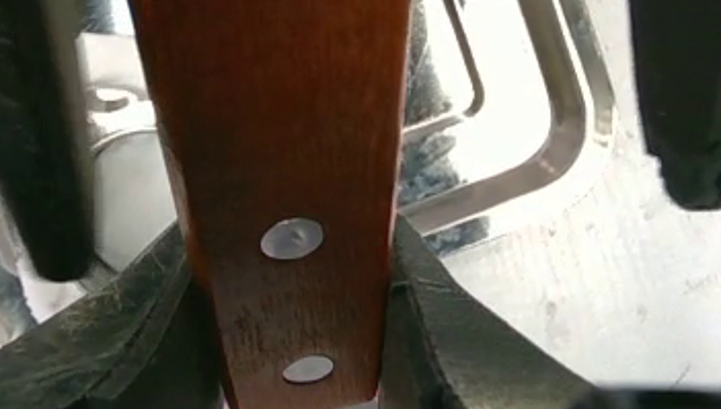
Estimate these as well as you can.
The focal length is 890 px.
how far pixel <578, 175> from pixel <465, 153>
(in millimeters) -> Roughly 42 millimeters in a straight line.
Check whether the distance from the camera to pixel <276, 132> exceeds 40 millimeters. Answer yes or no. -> Yes
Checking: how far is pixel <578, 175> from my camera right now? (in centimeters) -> About 32.5 centimeters.
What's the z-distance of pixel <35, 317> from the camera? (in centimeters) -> About 30.8 centimeters from the camera.
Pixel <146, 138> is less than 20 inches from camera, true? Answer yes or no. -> Yes
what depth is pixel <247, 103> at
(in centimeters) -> About 8.1 centimeters from the camera.
